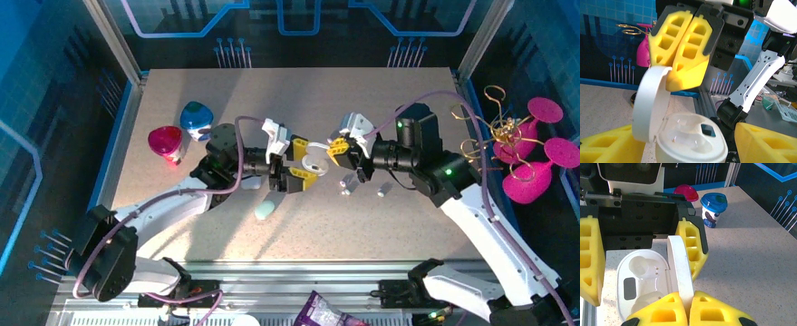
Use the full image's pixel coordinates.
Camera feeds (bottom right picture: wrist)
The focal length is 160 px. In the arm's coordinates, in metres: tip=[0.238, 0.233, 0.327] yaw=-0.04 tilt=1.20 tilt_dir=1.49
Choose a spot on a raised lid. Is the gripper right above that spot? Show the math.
Raised lid: at (680, 263)
Spot straight below the gripper: (688, 300)
Offset right in the picture ≈ -0.006 m
Offset up in the picture ≈ 0.016 m
Picture right, in the arm's axes = (cos(yaw), sin(yaw)) = (cos(-0.04), sin(-0.04)) = (0.999, -0.040)
Picture up, in the arm's axes = (-sin(yaw), cos(yaw)) = (0.040, 0.999)
Move = offset right × picture right + offset up × picture up = -0.006 × (0.999, -0.040) + 0.016 × (0.040, 0.999) = (-0.005, 0.016) m
Goal = tip + move = (0.238, 0.233) + (-0.005, 0.016) = (0.233, 0.249) m
Distance to move = √((-0.005)² + 0.016²) = 0.017 m
Lined up (within 0.02 m)? 0.017 < 0.02, so yes
